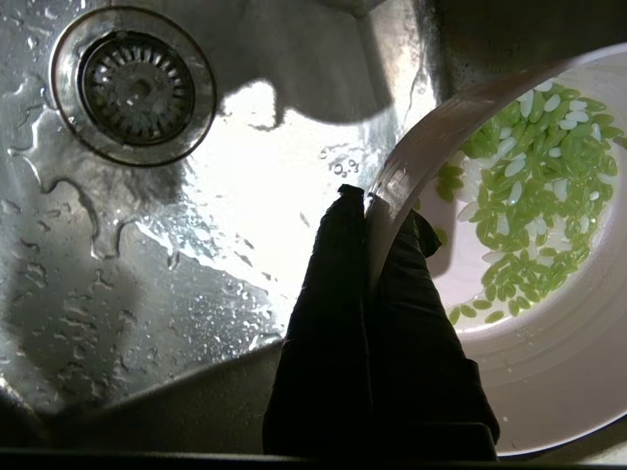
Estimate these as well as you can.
### please estimate depth for pixel (327, 140)
Tell me briefly.
Its depth is about 0.368 meters.

### How far does pixel (172, 98) sit from pixel (327, 140)? Tell me briefly.
Estimated: 0.129 meters.

### Need depth of pixel (172, 98) from the camera. Tell me briefly.
Approximately 0.332 meters.

### For the log: distance between pixel (307, 207) and pixel (547, 322)? Tell me briefly.
approx 0.251 meters

### Out of pixel (247, 57) and pixel (547, 322), which is closer in? Tell me briefly.
pixel (547, 322)

### Report the point-to-point distance between pixel (247, 57) and pixel (132, 163). Tell me briefly.
I get 0.124 meters.

### Pixel (307, 207) or pixel (460, 66), which one's closer? Tell me briefly.
Pixel (460, 66), I think.

### depth from camera for pixel (132, 163)
Tell me briefly.
About 0.345 meters.

